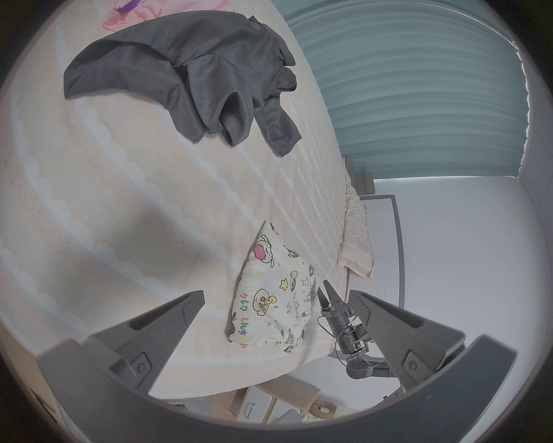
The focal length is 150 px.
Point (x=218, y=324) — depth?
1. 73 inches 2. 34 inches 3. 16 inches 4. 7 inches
4.
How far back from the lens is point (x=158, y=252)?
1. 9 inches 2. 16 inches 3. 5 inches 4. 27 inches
3.
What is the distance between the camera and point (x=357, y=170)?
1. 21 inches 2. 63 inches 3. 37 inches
2.
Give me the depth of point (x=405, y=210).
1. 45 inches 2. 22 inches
1.
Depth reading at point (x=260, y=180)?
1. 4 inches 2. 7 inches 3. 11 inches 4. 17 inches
3.
